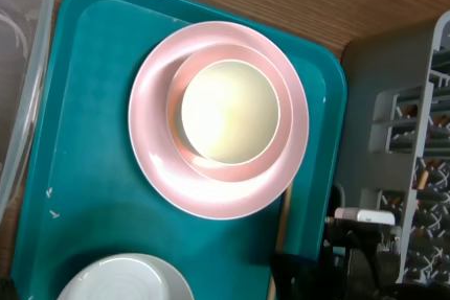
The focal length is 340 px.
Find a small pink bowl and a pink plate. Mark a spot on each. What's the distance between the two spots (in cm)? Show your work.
Small pink bowl: pixel (239, 174), depth ≈ 30.1 cm
Pink plate: pixel (210, 199), depth ≈ 33.4 cm
Difference in the image plane ≈ 3.3 cm
Depth difference = 33.4 − 30.1 = 3.3 cm
Total distance = √(difference in the image plane² + depth difference²) = √(3.3² + 3.3²) = 4.7 cm
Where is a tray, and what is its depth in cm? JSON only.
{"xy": [115, 217], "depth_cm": 31.7}
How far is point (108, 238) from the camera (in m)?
0.316
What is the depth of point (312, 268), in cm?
27.5
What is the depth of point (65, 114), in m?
0.298
